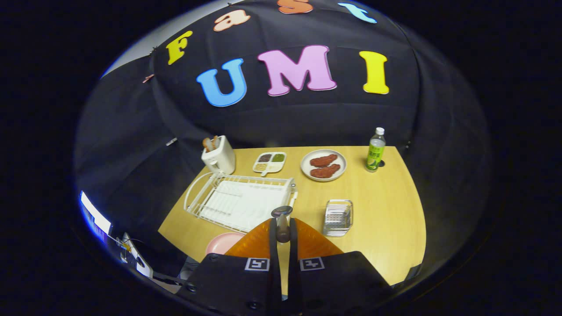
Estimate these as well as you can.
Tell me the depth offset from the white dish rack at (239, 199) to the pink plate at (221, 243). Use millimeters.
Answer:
Around -164 mm
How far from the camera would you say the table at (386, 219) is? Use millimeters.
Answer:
Around 346 mm
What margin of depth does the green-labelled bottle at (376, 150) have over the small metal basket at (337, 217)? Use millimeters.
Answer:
Around 72 mm
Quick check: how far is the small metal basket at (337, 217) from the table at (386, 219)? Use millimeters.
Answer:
Around 176 mm
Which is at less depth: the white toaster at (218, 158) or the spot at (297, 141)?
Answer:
The white toaster at (218, 158)
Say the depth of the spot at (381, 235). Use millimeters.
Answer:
Around 307 mm
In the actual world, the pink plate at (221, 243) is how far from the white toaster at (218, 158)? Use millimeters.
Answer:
Around 431 mm
